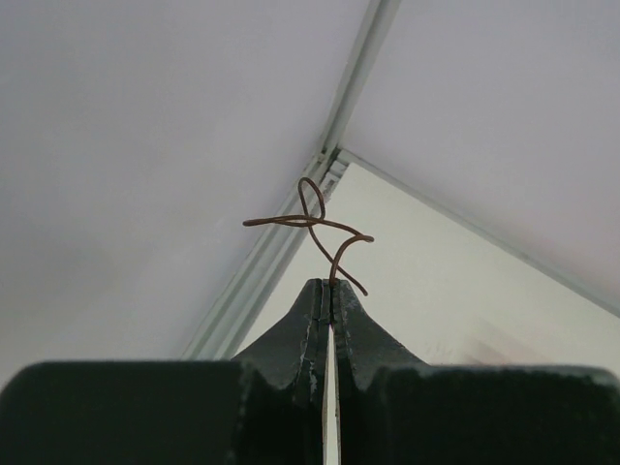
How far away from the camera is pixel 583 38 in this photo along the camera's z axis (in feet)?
1.457

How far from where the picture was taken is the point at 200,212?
41.4 centimetres

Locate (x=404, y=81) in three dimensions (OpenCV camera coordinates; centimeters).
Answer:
(13.7, -21.8, 60.5)

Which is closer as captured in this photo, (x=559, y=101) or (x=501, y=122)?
(x=559, y=101)

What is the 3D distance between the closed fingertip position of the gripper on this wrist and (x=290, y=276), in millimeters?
509

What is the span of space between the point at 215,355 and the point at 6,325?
37.0 centimetres

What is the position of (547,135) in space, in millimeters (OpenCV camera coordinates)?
(326, -133, 555)

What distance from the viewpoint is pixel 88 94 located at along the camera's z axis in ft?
0.687

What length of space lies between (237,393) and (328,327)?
2.68 inches

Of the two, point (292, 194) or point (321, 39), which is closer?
point (321, 39)

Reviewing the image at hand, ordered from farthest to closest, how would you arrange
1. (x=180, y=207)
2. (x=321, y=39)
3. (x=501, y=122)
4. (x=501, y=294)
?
(x=501, y=294) → (x=501, y=122) → (x=321, y=39) → (x=180, y=207)

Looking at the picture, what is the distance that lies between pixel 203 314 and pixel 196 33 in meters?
0.433

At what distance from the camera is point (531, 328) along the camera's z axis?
2.252 ft

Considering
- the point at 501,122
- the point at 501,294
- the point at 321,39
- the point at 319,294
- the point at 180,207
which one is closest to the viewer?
the point at 319,294

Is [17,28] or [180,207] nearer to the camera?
[17,28]

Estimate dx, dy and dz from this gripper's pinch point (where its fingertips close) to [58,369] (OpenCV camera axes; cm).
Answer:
(-2.8, -1.0, -11.4)

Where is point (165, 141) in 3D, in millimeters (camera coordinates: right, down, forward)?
(-98, -61, 292)

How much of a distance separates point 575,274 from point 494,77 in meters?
0.423

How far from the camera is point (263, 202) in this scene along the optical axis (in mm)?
613

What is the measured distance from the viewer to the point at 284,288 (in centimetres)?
64.4

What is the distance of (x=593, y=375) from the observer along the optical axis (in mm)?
32

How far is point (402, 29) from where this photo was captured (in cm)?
54.6

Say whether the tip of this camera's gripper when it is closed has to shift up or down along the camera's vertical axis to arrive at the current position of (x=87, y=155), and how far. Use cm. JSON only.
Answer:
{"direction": "up", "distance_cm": 6.2}

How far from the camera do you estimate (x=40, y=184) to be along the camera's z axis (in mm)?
214

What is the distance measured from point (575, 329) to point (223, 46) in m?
0.730

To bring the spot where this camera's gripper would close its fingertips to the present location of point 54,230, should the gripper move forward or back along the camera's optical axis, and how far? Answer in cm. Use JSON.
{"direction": "forward", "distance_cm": 9.2}

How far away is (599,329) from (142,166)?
78.8 cm
